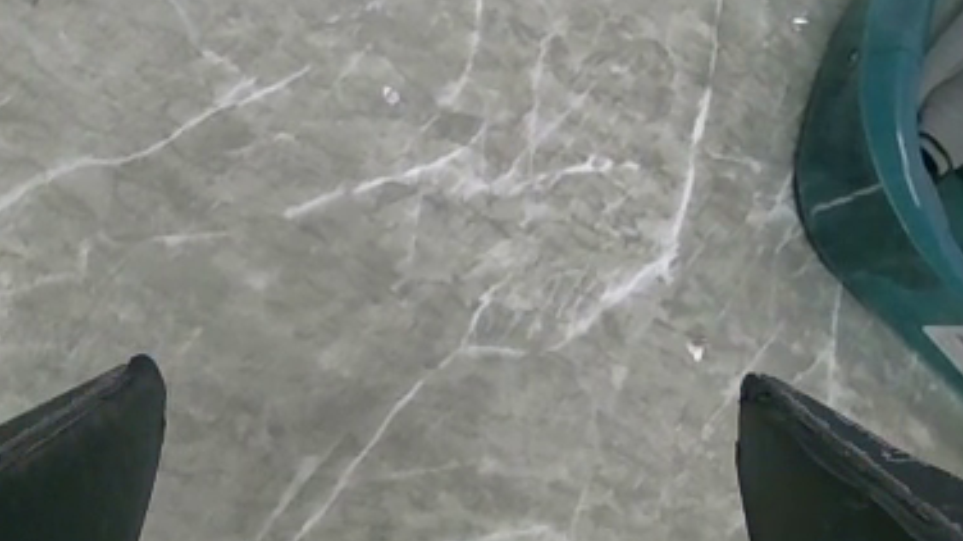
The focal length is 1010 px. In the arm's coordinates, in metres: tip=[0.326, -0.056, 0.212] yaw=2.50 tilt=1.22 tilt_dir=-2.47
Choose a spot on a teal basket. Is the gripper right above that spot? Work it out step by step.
Teal basket: at (890, 229)
Going straight down, the gripper lands at: (109, 461)
Error right in the picture: about 0.314 m
Error up in the picture: about 0.116 m
Picture right, in the arm's axes = (cos(yaw), sin(yaw)) = (cos(2.50), sin(2.50)) = (-0.801, 0.598)
Picture up, in the arm's axes = (-sin(yaw), cos(yaw)) = (-0.598, -0.801)
Move = error right * picture right + error up * picture up = 0.314 * (-0.801, 0.598) + 0.116 * (-0.598, -0.801) = (-0.321, 0.095) m
Goal = tip + move = (0.326, -0.056) + (-0.321, 0.095) = (0.005, 0.039) m
Length of the move = sqrt((-0.321)^2 + 0.095^2) = 0.335 m
Lined up (within 0.02 m)? 0.335 >= 0.02, so no
